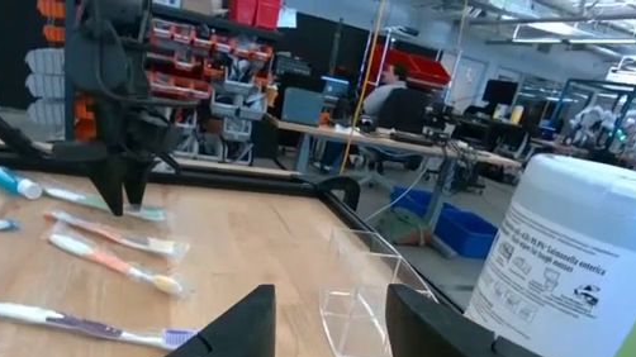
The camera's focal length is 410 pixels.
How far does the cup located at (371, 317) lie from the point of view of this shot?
44.4 centimeters
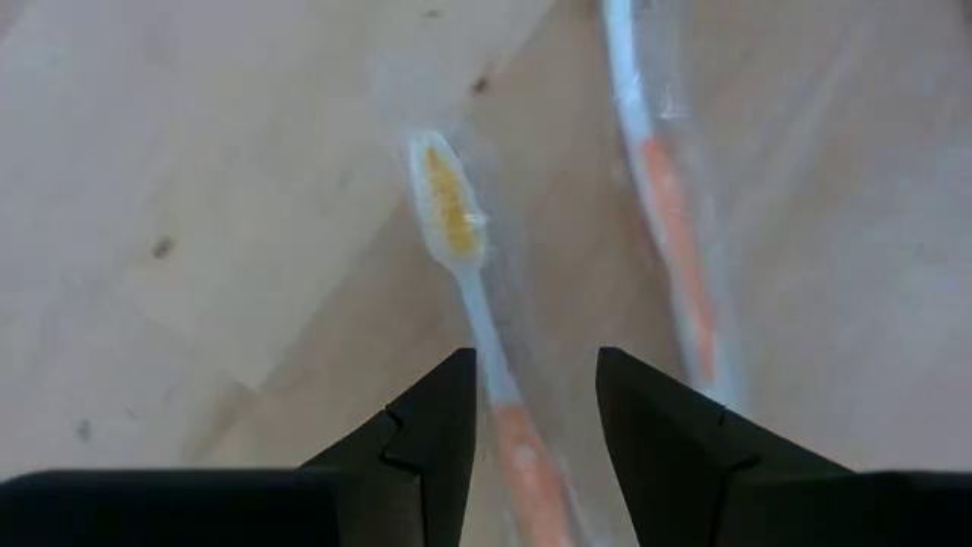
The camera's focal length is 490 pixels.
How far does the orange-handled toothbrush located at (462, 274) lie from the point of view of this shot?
12.0 centimeters
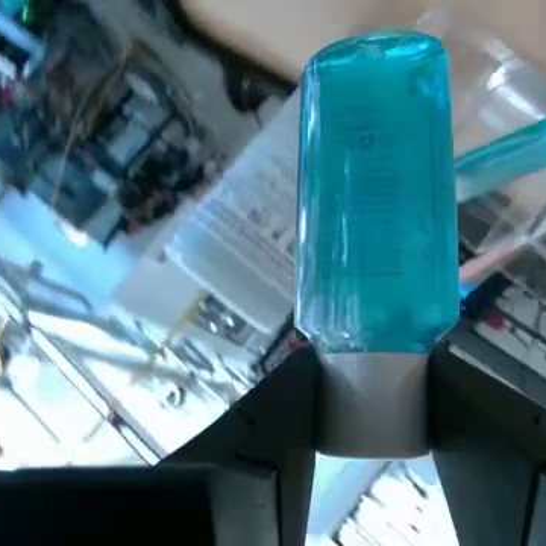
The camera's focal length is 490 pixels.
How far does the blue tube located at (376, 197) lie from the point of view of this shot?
9.6 centimeters
